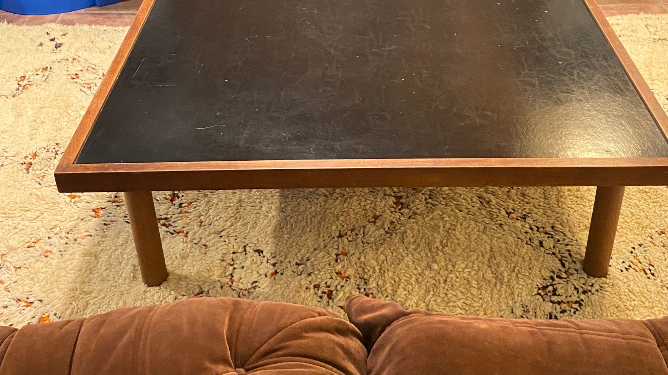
What's the distance to the point at (650,155) from the camera position in m?

2.09

What's the distance to the coffee table from the camera position in m?

2.27

What's the distance to the point at (651,353) from the camera position in m?

1.75

